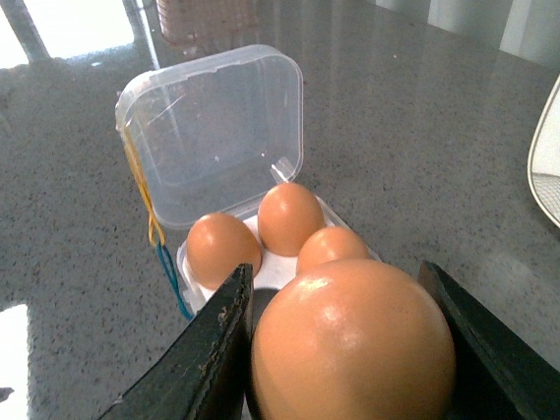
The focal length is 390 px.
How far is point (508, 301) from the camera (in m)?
0.239
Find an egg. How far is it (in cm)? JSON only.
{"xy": [352, 341], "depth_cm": 6.9}
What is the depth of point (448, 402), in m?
0.071
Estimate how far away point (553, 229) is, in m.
0.282
